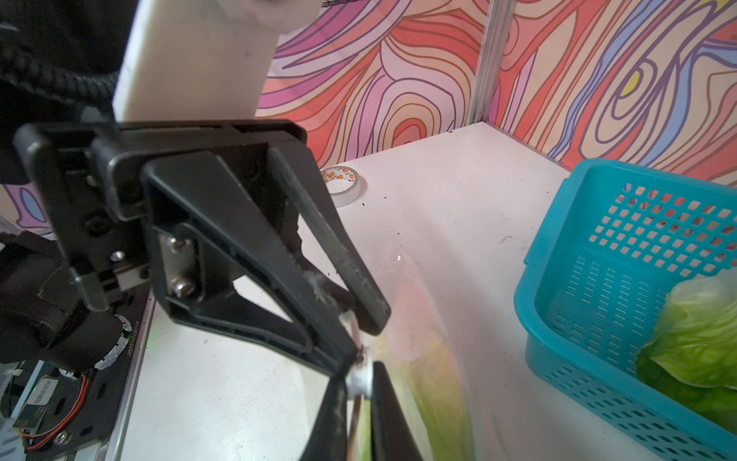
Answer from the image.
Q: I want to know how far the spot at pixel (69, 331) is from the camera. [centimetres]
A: About 26.2 cm
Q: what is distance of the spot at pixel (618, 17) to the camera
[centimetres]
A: About 38.4 cm
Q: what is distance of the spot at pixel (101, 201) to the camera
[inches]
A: About 3.4 in
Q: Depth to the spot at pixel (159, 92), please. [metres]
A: About 0.089 m
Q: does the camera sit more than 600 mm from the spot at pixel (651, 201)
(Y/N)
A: N
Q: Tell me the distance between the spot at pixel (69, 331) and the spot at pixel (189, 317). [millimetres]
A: About 281 mm
